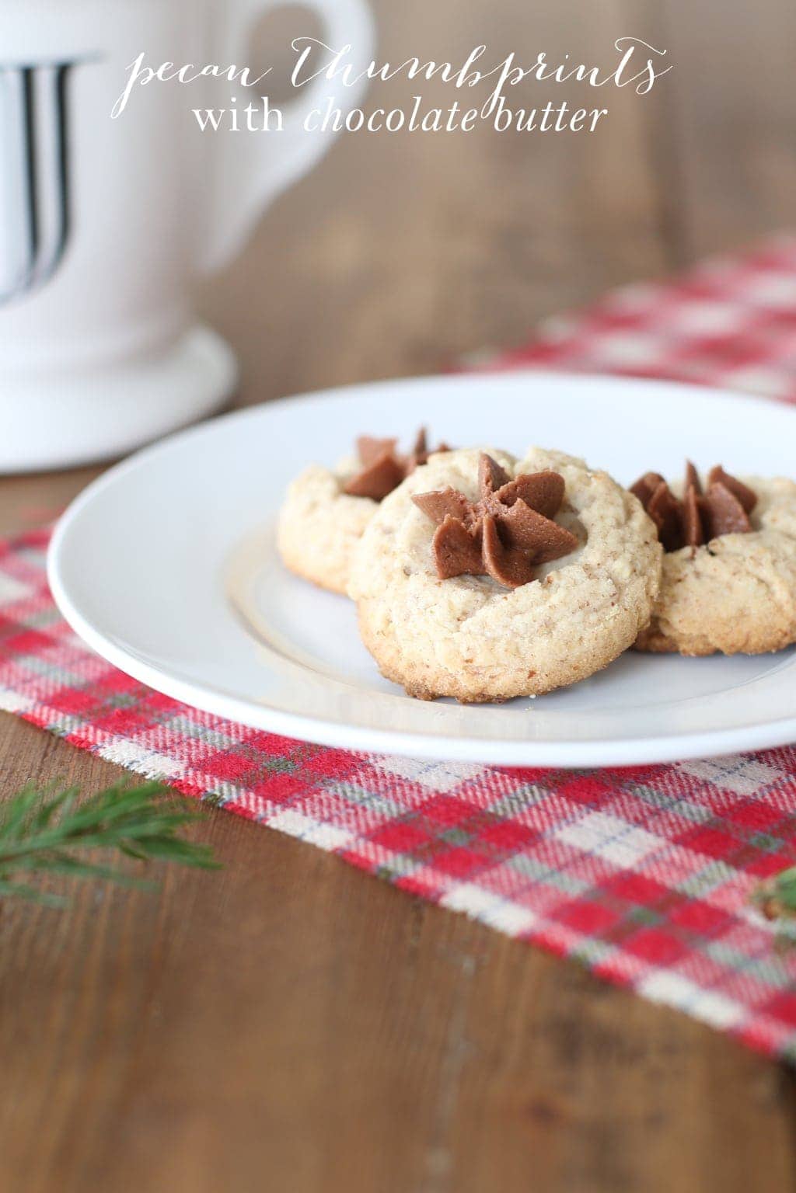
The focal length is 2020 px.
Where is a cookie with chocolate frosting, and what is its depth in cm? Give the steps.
Position in the image: (504, 575)
Edge pixels: (358, 603), (659, 547)
Span in the image = √((659 - 358)² + (603 - 547)²) = 306 px
Actual span ≈ 5.0 cm
Distance = focal length · actual span / span in the image = 2020 · 5.0 / 306 = 33.0 cm
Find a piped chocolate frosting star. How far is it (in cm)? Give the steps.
Position in the image: (497, 525)
Edge pixels: (434, 533), (567, 530)
Span in the image = √((567 - 434)² + (533 - 530)²) = 133 px
Actual span ≈ 2.2 cm
Distance = focal length · actual span / span in the image = 2020 · 2.2 / 133 = 33.4 cm
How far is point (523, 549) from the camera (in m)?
0.334
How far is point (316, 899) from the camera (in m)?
0.298
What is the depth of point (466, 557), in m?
0.334
